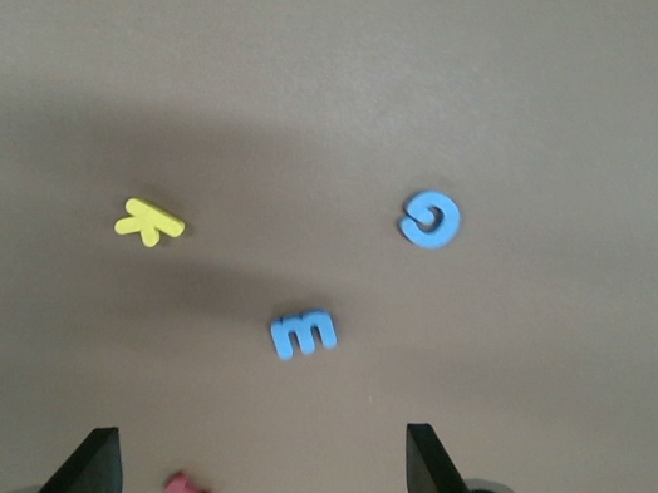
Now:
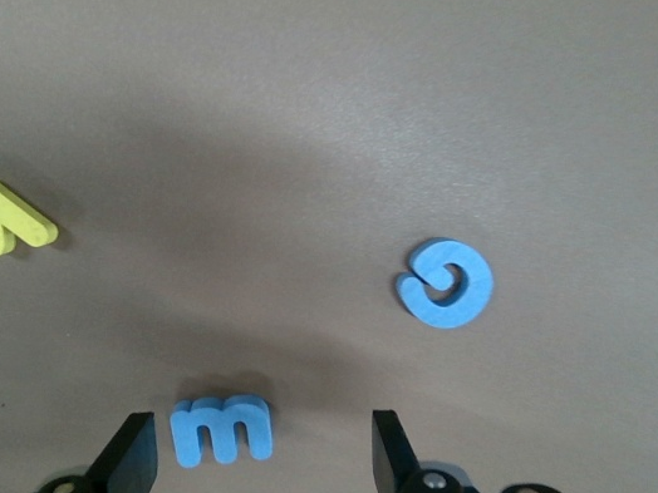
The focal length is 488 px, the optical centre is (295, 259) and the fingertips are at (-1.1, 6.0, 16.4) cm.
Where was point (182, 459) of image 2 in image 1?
[281, 355]
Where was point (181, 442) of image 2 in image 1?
[279, 343]
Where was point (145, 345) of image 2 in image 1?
[247, 287]
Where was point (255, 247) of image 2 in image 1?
[307, 216]
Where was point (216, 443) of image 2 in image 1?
[301, 341]
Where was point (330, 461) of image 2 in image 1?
[373, 344]
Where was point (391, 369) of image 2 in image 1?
[403, 280]
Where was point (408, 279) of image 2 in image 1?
[406, 220]
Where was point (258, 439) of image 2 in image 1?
[326, 336]
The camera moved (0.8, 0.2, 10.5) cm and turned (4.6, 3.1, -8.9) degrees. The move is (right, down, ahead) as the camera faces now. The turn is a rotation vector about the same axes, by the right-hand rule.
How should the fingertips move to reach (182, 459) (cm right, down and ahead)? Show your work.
Same point in image 1: (281, 355)
Lens distortion: small
With the camera's turn undone = (281, 355) rotated by (-4.6, -3.1, 8.9) degrees = (236, 391)
Parallax in y = 391 - 459 = -68 px
Pixels from centre = 391 - 259 = 132 px
Depth = (focal length * move down - pixels from centre * move ahead) / parallax = (488 * 0.2 - 132 * 10.5) / (-68) = (97.6 - 1386) / (-68) = -1288.4 / (-68) = 18.9 cm
Right of the camera = (x - centre x) * depth / focal length = (182 - 295) * 18.9 / 488 = -4.4 cm
Down from the camera = (y - centre y) * depth / focal length = (459 - 259) * 18.9 / 488 = 7.7 cm
From the fingertips = (right, down, depth) - fingertips = (-4.4, 7.7, 18.9) - (-1.1, 6.0, 16.4) = (-3.3, 1.7, 2.5) cm
If I closed now, would that point be between the fingertips? no
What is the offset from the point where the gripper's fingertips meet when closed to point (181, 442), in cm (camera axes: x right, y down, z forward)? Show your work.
Same point in image 1: (279, 343)
Lens distortion: small
With the camera's turn undone = (279, 343) rotated by (-4.6, -3.1, 8.9) degrees = (236, 379)
Parallax in y = 379 - 442 = -63 px
Pixels from centre = 379 - 259 = 120 px
Depth = (focal length * move down - pixels from centre * move ahead) / parallax = (488 * 0.2 - 120 * 10.5) / (-63) = (97.6 - 1260) / (-63) = -1162.4 / (-63) = 18.5 cm
Right of the camera = (x - centre x) * depth / focal length = (181 - 295) * 18.5 / 488 = -4.3 cm
Down from the camera = (y - centre y) * depth / focal length = (442 - 259) * 18.5 / 488 = 6.9 cm
From the fingertips = (right, down, depth) - fingertips = (-4.3, 6.9, 18.5) - (-1.1, 6.0, 16.4) = (-3.2, 0.9, 2.1) cm
If I closed now, would that point be between the fingertips? no
